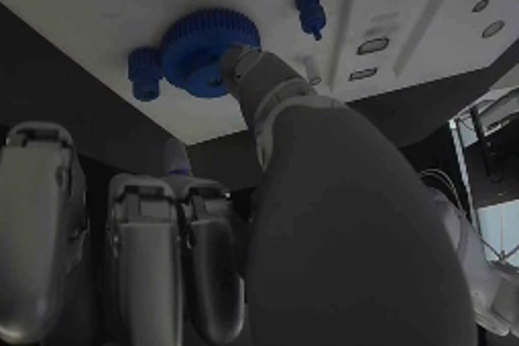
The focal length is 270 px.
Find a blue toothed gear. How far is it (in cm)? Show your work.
Location: (192, 49)
Edges: (179, 86), (232, 11)
Size in pixels = sqrt((232 - 179)^2 + (86 - 11)^2) = 92 px
Physical size ≈ 4.8 cm
Distance from the camera = focal length * physical size / size in pixels = 270 * 4.8 / 92 = 14.1 cm
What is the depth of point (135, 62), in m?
0.146
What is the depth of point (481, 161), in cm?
128.0
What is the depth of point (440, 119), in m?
0.449
